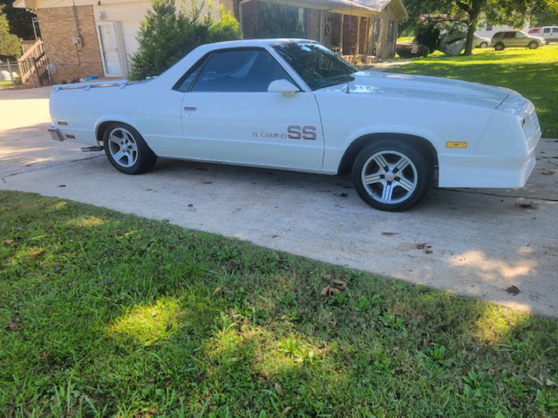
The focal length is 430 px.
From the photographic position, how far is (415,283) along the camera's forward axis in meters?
3.03

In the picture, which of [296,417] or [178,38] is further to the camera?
[178,38]

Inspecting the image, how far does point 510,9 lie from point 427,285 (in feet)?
117

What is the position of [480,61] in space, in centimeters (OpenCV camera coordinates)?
(1105, -811, 2380)

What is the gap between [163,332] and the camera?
8.52 feet

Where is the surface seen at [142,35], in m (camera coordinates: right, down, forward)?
(-3.33, -4.21, 10.53)

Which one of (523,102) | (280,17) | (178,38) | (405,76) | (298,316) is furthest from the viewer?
(280,17)

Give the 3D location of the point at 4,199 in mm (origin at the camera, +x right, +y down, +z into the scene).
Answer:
(-3082, -102, 4859)

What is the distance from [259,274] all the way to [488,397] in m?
1.64

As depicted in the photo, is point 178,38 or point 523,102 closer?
point 523,102

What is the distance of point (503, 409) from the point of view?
2.00 m

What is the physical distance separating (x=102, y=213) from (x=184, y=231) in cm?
107

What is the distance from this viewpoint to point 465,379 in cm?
218

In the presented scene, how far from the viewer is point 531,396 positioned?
2066mm

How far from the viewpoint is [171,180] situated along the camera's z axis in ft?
18.6

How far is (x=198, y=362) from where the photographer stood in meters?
2.35

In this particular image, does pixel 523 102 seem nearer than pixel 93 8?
Yes

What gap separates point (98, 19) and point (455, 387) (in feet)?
67.8

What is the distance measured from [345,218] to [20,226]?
3.10m

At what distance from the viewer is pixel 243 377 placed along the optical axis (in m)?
2.25

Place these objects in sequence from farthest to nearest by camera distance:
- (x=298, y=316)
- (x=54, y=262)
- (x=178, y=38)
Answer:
(x=178, y=38), (x=54, y=262), (x=298, y=316)

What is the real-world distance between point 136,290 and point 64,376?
0.79m

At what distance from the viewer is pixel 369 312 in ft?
8.85
